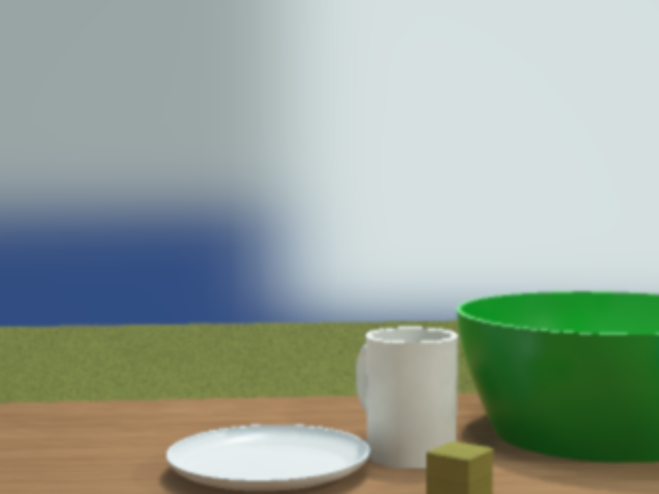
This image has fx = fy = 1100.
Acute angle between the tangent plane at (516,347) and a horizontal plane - 81°
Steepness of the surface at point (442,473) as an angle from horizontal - 90°
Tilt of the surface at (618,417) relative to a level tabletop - 69°
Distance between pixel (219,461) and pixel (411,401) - 5.7in
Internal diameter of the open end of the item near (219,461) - 5.5in
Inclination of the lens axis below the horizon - 5°
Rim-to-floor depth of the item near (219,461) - 0.5in
